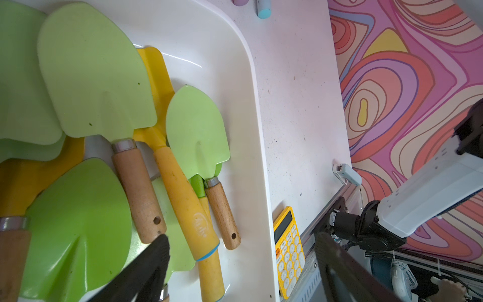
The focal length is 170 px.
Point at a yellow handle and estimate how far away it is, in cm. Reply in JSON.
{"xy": [197, 228], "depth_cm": 14.2}
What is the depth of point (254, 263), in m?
0.207
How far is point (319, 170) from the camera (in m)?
0.434
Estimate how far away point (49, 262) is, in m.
0.120
